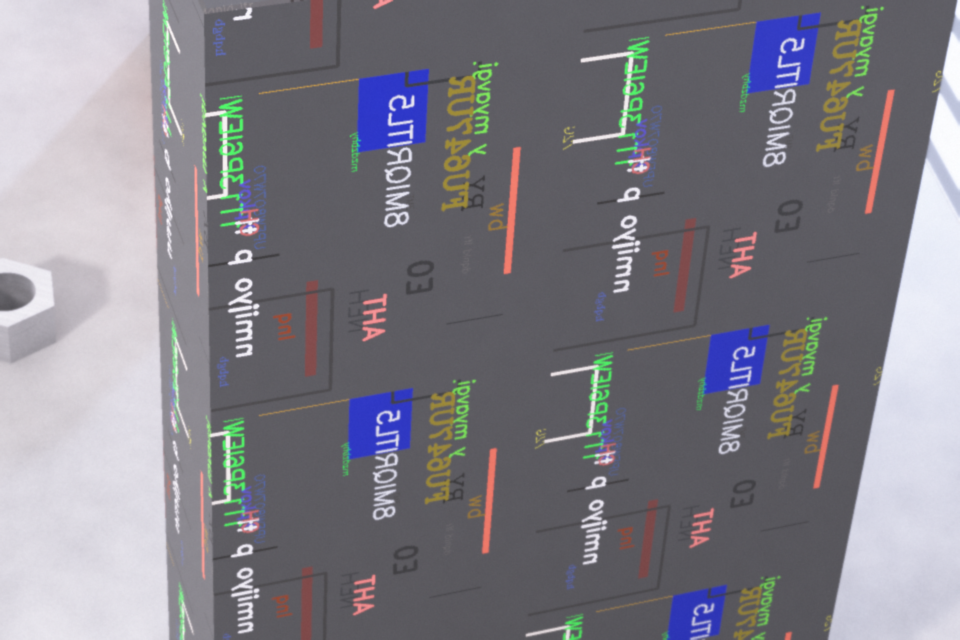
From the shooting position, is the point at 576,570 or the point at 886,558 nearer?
the point at 576,570

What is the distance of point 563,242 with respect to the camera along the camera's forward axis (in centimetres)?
64.8

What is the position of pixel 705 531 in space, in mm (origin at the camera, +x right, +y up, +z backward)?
(63, -59, -735)

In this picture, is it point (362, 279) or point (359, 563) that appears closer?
point (362, 279)

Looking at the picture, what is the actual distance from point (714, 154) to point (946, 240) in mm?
361

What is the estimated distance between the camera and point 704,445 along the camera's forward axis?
0.712m

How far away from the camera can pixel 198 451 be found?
0.673m

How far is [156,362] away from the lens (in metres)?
0.911

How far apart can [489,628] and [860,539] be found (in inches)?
7.07

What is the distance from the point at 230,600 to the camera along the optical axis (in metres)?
0.692

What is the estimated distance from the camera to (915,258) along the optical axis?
97.8 centimetres

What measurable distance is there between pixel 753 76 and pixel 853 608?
261 mm

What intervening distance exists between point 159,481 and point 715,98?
0.992 ft

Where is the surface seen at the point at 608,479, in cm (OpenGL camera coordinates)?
(3.4, -4.3, -70.8)

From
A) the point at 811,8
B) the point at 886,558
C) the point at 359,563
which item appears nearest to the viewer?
the point at 811,8

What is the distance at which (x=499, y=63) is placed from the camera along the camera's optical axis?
0.606m

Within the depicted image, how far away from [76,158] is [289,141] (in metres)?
0.410

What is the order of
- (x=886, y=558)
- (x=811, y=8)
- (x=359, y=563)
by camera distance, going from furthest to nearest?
(x=886, y=558) → (x=359, y=563) → (x=811, y=8)

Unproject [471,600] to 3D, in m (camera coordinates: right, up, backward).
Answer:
(-0.002, -0.076, -0.722)

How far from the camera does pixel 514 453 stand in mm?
690

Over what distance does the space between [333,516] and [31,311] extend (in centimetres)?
25.2

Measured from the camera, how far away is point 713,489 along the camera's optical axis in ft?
2.376

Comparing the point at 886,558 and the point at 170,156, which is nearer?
the point at 170,156
